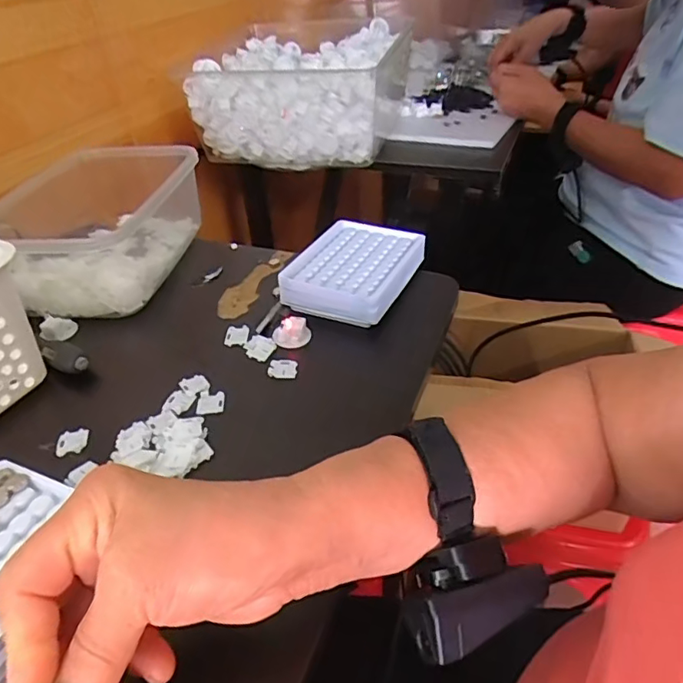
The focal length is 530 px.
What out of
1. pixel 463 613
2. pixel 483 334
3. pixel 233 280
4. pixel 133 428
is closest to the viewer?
pixel 463 613

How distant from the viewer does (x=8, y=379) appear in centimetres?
40.5

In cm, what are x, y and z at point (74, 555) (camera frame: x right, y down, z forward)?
(-10.5, 8.4, 20.8)

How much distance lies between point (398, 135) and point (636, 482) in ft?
2.326

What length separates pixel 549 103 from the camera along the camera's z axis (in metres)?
0.875

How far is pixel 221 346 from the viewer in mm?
468

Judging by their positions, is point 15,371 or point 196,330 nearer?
point 15,371

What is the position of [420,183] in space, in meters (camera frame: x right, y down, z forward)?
(0.125, -0.248, 0.837)

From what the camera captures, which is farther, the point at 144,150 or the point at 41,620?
the point at 144,150

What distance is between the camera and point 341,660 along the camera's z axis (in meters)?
0.442

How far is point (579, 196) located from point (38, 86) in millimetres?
834

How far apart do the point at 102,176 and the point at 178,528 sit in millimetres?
552

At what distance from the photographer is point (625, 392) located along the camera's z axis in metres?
0.301

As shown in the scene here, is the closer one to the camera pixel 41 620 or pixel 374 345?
pixel 41 620

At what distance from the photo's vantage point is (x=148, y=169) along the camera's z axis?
0.750 metres

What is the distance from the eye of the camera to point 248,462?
378 millimetres

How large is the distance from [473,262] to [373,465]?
74.9cm

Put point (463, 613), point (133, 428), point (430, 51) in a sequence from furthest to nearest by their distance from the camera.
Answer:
point (430, 51) → point (133, 428) → point (463, 613)

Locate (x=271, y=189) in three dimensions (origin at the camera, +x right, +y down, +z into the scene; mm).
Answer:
(-173, -375, 1308)

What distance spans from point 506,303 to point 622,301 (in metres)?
0.260

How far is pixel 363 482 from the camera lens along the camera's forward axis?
24.4 centimetres

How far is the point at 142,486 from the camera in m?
0.217

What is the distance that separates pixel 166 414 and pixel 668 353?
1.100ft
